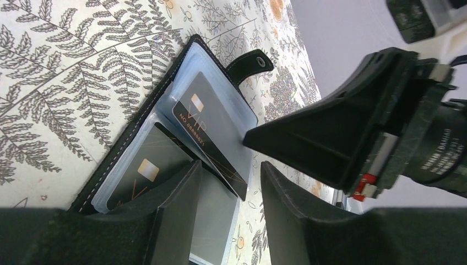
The left/right gap between the gripper fingers and the card holder at (x=253, y=63) measures 0.02 m right.
Only counting the approach direction, the card holder at (x=253, y=63) is forward of the fingertip plane by 0.10 m.
